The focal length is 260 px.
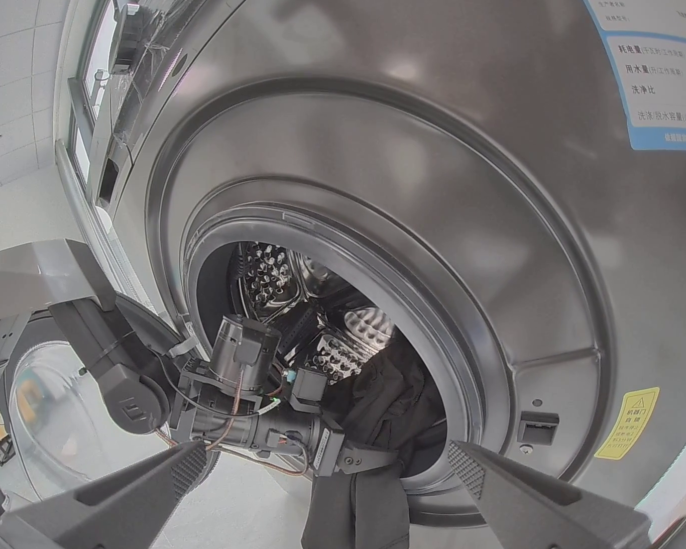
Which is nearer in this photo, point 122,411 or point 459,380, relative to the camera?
point 459,380

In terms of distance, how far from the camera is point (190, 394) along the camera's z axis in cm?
18.0

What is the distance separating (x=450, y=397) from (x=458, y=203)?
0.348ft

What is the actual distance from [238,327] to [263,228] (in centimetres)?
8.8

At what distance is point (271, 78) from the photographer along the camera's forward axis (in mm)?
105

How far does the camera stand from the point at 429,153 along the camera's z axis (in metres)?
0.093

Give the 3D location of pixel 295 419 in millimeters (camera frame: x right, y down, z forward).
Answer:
(-42, 132, 213)

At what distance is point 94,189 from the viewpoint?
0.920ft

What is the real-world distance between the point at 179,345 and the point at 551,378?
1.279ft

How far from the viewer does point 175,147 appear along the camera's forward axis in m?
0.165

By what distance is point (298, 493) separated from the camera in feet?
1.489

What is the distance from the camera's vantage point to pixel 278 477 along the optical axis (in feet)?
1.530

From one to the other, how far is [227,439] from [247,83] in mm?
253

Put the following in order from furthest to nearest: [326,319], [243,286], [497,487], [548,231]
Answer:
[326,319], [243,286], [548,231], [497,487]

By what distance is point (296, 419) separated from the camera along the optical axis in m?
0.214

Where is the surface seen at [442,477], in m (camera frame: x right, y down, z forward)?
(0.087, 0.164, 0.171)

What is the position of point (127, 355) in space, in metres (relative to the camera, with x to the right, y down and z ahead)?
(-0.173, 0.061, 0.162)

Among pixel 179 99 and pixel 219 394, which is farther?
pixel 219 394

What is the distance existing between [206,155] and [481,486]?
0.747 ft

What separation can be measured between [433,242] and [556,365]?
0.265 ft

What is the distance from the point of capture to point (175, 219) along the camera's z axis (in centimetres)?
21.6

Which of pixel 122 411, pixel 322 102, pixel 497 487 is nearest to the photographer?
pixel 497 487

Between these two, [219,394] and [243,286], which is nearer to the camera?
[219,394]
